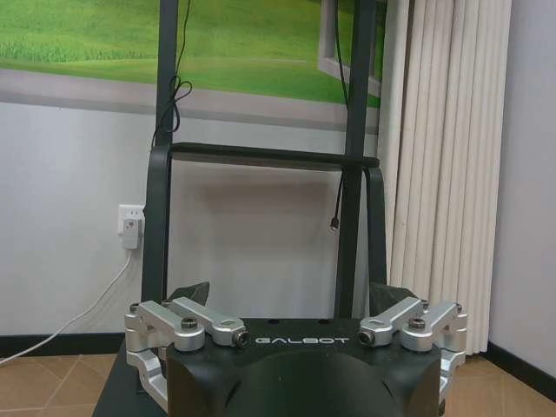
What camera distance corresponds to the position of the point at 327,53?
1.02 meters

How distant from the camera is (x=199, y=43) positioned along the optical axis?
95.0cm

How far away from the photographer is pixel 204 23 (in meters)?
0.95

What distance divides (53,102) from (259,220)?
0.64m

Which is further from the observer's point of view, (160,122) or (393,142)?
(393,142)

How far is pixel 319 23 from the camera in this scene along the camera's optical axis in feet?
3.31

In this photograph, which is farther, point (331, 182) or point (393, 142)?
point (331, 182)

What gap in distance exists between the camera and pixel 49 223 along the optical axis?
916 millimetres

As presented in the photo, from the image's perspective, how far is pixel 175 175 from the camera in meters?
0.97

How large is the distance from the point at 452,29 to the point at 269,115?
572 mm

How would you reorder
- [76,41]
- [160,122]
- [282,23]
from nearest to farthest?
[160,122]
[76,41]
[282,23]

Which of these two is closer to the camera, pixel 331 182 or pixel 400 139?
pixel 400 139

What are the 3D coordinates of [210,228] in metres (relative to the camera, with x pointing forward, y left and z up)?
(1.002, 0.186, -0.049)

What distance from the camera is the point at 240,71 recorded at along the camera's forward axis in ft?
3.21

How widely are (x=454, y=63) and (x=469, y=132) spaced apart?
0.20 meters

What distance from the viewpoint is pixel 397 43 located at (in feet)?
3.08

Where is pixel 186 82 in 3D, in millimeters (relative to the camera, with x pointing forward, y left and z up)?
(880, 227, 337)

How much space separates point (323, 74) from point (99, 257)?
33.26 inches

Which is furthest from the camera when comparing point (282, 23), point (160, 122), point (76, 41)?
point (282, 23)

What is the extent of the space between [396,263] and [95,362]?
2.884 feet

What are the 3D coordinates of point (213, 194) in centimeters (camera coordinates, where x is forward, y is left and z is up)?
(99.5, 17.7, 5.1)

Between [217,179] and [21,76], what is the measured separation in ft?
1.85

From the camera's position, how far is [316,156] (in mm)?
742
